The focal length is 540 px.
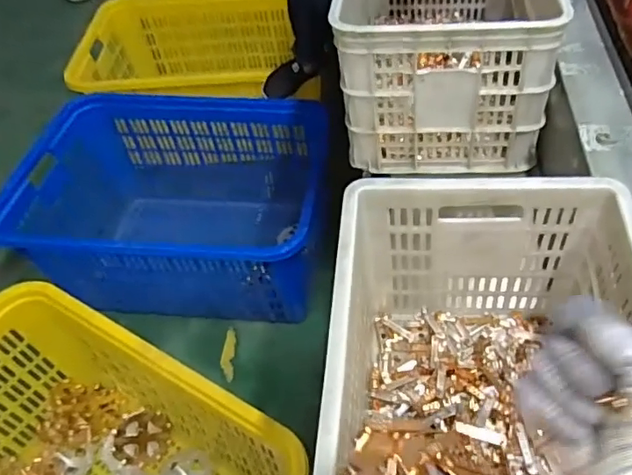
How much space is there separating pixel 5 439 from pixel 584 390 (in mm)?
1434

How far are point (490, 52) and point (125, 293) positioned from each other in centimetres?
118.9

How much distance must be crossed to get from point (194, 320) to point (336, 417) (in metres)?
1.273

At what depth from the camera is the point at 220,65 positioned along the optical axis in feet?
7.414

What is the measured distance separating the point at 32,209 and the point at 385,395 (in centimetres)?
129.0

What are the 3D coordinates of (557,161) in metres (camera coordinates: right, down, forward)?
(0.397, -0.126, 0.846)

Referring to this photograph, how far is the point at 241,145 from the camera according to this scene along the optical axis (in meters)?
1.748

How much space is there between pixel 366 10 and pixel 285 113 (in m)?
0.524

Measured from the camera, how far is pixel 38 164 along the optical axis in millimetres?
1595

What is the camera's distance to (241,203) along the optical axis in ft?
6.019

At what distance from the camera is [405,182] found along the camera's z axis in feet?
1.925

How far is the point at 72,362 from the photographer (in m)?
1.405

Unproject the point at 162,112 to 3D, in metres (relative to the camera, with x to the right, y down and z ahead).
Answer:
(-0.450, -0.373, 1.714)

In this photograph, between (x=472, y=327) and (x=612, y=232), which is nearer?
(x=612, y=232)

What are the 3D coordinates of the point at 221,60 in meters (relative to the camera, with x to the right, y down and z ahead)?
(-0.362, -0.702, 2.242)

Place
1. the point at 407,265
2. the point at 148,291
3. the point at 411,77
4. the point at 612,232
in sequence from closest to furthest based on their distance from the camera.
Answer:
the point at 612,232, the point at 407,265, the point at 411,77, the point at 148,291

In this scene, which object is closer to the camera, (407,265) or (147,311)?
(407,265)

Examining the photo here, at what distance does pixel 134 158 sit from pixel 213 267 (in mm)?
651

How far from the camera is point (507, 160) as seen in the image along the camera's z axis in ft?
2.963

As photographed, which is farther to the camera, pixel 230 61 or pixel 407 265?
pixel 230 61

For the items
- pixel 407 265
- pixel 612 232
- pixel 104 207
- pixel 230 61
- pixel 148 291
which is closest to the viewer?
pixel 612 232

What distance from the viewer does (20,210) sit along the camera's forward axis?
1517mm

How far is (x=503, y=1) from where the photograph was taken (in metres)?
1.121
